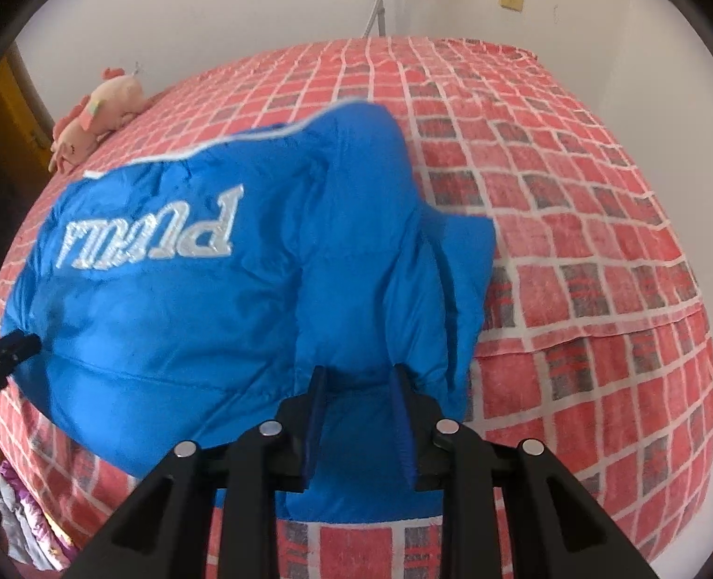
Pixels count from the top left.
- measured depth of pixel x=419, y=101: 12 inches.
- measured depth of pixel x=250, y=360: 5 inches.
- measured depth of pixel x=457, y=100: 12 inches.
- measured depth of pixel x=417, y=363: 5 inches.
